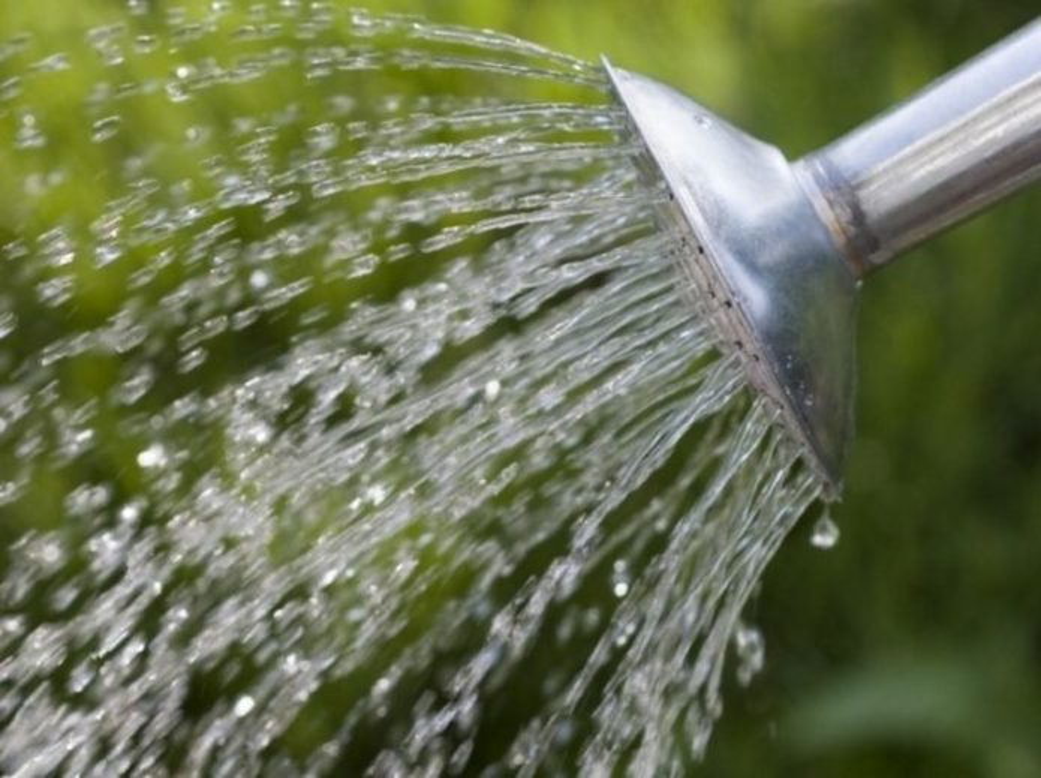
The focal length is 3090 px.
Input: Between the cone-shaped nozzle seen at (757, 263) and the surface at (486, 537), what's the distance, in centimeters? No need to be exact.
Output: Roughly 31 centimeters.
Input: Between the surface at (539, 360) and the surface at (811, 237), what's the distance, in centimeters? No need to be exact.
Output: Roughly 17 centimeters.
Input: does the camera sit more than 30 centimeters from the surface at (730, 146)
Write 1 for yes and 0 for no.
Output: 1
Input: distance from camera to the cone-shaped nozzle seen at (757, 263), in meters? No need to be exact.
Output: Roughly 0.61 meters.
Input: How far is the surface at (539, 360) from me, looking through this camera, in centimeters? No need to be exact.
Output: Roughly 78 centimeters.
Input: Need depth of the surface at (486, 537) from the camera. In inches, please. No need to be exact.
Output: Roughly 36 inches.
